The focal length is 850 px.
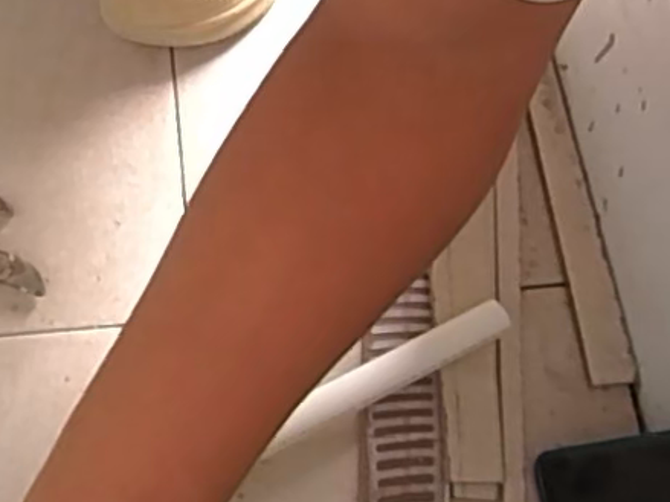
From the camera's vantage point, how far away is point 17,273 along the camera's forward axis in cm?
47.1

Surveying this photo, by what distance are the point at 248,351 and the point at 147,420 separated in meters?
0.041

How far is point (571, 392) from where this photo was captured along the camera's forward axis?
1.669 feet

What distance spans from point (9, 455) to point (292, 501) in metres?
0.158

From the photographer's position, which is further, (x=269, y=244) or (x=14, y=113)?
(x=14, y=113)

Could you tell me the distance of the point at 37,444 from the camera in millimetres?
454

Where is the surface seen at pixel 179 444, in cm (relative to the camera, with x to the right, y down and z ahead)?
(-5.2, 6.5, 27.9)

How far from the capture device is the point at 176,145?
20.41 inches

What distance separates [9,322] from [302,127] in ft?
0.839

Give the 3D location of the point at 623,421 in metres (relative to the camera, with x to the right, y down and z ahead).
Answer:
(0.165, 0.099, 0.512)

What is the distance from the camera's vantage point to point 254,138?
0.322m

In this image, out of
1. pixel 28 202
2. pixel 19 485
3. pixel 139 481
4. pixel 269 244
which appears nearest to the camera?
pixel 139 481

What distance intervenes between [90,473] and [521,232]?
12.89 inches

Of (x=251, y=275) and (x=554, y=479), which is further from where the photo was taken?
(x=554, y=479)

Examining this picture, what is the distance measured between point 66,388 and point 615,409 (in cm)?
31.7

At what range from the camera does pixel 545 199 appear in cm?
53.5

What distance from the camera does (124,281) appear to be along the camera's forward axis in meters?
0.489

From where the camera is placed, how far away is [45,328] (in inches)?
18.63

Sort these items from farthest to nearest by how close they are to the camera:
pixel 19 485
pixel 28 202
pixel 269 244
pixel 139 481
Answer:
pixel 28 202 → pixel 19 485 → pixel 269 244 → pixel 139 481

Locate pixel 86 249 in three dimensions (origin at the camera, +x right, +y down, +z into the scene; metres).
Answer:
(-0.148, -0.001, 0.491)

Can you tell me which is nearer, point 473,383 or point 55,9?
point 473,383

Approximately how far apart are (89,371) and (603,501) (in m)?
0.286

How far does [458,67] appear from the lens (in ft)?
0.973
